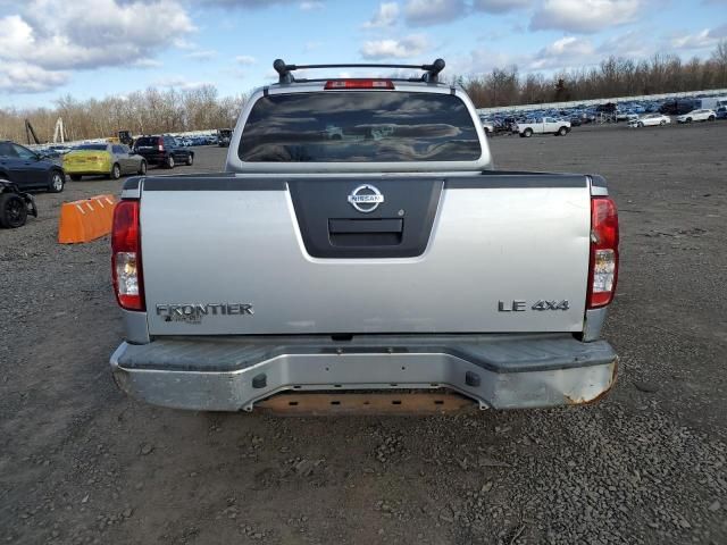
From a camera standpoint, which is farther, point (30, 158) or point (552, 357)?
point (30, 158)

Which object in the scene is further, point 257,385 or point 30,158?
point 30,158

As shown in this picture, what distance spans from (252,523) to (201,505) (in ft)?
1.09

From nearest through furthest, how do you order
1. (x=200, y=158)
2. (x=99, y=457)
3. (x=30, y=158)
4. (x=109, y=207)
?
1. (x=99, y=457)
2. (x=109, y=207)
3. (x=30, y=158)
4. (x=200, y=158)

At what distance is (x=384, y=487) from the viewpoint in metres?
3.02

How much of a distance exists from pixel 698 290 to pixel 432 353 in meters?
5.12

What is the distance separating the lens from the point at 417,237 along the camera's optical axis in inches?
102

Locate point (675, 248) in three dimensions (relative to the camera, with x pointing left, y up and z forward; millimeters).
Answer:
(-4724, 370, 8445)

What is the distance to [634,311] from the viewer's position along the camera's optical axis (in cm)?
570

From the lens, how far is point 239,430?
3.63 m

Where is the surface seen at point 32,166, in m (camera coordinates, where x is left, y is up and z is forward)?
(10.31, 3.31, 17.36)

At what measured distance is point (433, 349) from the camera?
2.64 metres

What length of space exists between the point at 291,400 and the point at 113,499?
3.81 feet

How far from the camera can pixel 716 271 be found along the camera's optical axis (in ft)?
23.1

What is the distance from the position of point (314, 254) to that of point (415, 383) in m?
0.78

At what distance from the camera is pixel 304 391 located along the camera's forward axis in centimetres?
277

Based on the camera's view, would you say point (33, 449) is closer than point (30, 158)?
Yes

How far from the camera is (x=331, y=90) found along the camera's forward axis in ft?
13.4

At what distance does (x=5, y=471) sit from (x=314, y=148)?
277 cm

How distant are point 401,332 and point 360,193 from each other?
0.69 meters

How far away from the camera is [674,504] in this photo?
2.79 m

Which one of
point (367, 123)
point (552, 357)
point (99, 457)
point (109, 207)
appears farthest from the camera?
point (109, 207)

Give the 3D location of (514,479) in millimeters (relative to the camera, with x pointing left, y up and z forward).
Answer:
(-827, -1140, 3064)
